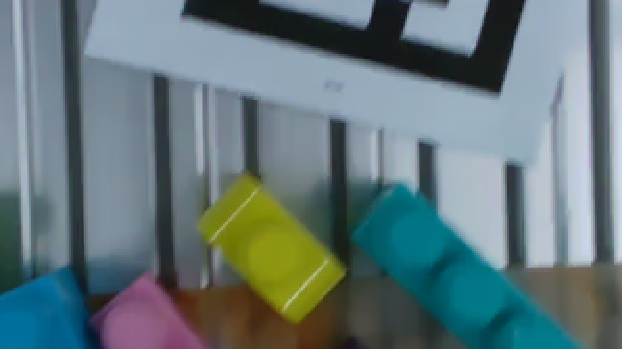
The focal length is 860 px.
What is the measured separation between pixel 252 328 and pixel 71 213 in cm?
9.8

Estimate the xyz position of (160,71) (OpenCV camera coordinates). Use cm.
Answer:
(-6.8, -4.7, 39.0)

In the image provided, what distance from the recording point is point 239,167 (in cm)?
39.4

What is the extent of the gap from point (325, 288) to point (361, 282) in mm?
37

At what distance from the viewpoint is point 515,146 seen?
0.400 metres

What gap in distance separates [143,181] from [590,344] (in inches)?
8.60

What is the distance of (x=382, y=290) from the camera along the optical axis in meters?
0.399

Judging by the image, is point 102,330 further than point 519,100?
No

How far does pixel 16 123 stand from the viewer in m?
0.388

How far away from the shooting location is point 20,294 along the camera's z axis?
0.349 m

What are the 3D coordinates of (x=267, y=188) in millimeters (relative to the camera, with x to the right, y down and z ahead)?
(-20, 7, 395)

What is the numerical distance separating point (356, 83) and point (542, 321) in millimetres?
131

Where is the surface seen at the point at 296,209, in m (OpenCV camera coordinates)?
(-0.007, 0.016, 0.396)

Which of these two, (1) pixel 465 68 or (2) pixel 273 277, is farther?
(1) pixel 465 68

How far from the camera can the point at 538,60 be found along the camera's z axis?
0.399 m

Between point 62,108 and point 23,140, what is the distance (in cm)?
2.3

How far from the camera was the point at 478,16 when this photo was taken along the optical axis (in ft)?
1.304

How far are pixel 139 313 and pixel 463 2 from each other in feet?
0.653

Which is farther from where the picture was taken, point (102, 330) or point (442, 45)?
point (442, 45)

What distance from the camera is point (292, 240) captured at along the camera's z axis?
1.119ft

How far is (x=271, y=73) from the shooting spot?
392 mm
